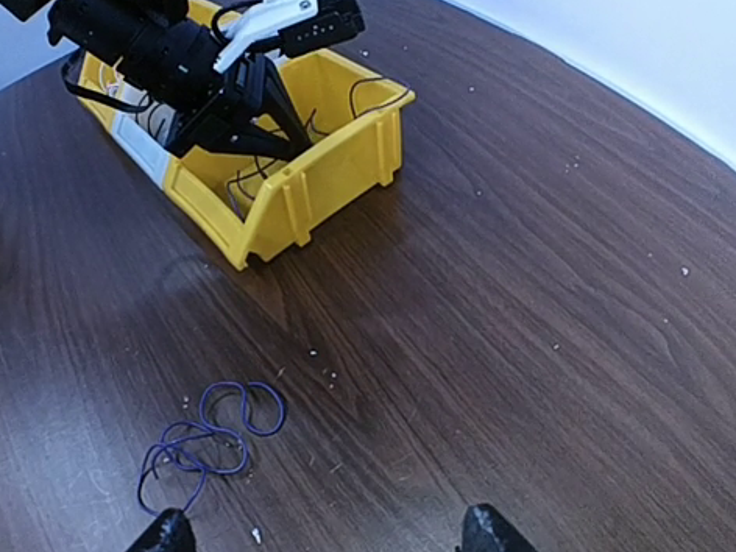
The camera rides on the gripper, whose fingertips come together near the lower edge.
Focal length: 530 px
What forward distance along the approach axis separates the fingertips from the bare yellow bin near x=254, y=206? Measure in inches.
About 10.6 inches along the axis.
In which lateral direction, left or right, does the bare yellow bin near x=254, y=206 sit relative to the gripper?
For the bare yellow bin near x=254, y=206, it's left.
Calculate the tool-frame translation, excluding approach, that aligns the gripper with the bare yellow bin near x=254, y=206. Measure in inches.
You'd move 1.8 inches to the left and 0.9 inches down.
